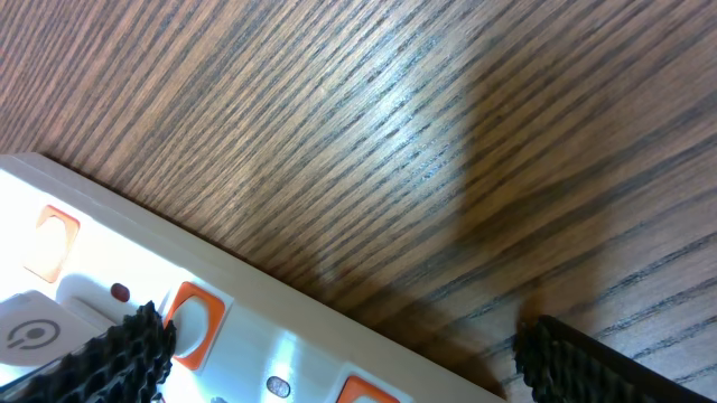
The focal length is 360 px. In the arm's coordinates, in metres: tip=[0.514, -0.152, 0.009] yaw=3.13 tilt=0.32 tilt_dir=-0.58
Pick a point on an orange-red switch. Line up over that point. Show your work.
Orange-red switch: pixel (188, 320)
Spot straight below the gripper: (368, 303)
Error right in the picture ~ -0.047 m
Error up in the picture ~ -0.002 m
Picture right, in the arm's axes = (cos(yaw), sin(yaw)) = (cos(3.13), sin(3.13)) = (-1.000, 0.012)
Picture up, in the arm's axes = (-sin(yaw), cos(yaw)) = (-0.012, -1.000)
Move = error right * picture right + error up * picture up = -0.047 * (-1.000, 0.012) + (-0.002) * (-0.012, -1.000) = (0.047, 0.001) m
Goal = tip + move = (0.514, -0.152) + (0.047, 0.001) = (0.561, -0.151) m
Distance to move = sqrt(0.047**2 + 0.001**2) = 0.047 m
Lined up before moving (within 0.02 m)? 0.047 >= 0.02, so no
